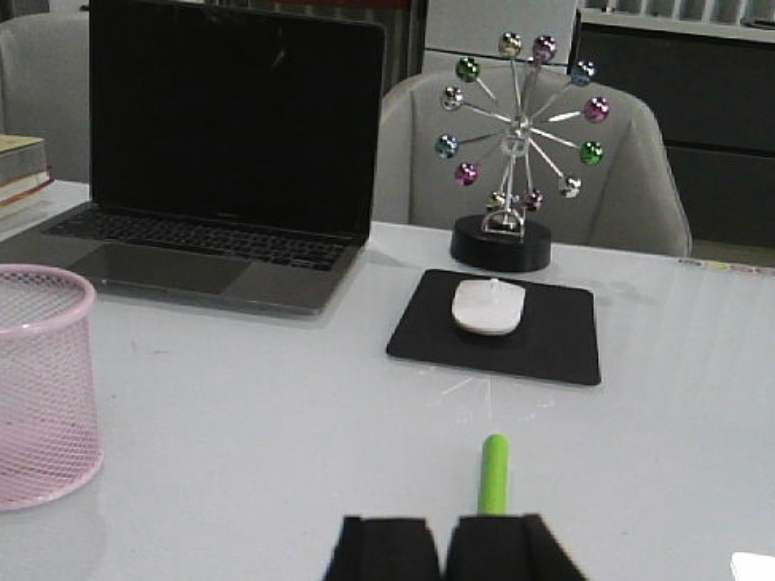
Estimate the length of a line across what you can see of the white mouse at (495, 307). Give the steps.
True size ≈ 5.8 cm
Edges: (452, 307), (522, 307)
Size in the image = 522 - 452 = 70 px
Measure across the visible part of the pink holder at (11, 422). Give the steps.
True size ≈ 12.9 cm
Edges: (6, 266), (16, 507)
Size in the image = √((16 - 6)² + (507 - 266)²) = 241 px
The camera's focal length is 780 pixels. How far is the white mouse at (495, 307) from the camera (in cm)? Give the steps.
Distance from the camera = focal length × true size / size in the image = 780 × 5.8 / 70 = 64.6 cm
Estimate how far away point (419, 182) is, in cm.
104.5
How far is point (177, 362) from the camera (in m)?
0.549
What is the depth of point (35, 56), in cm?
115.7
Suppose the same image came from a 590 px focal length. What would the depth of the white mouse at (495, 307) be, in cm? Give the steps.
Distance from the camera = focal length × true size / size in the image = 590 × 5.8 / 70 = 48.9 cm
